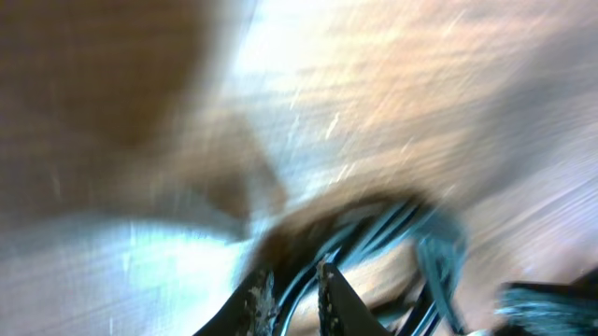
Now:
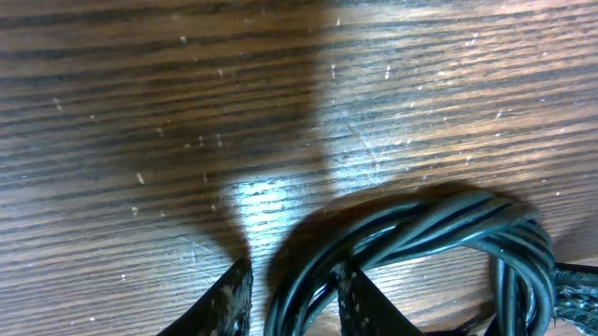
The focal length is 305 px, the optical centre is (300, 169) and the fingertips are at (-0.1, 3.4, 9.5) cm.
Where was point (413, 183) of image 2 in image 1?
[346, 193]
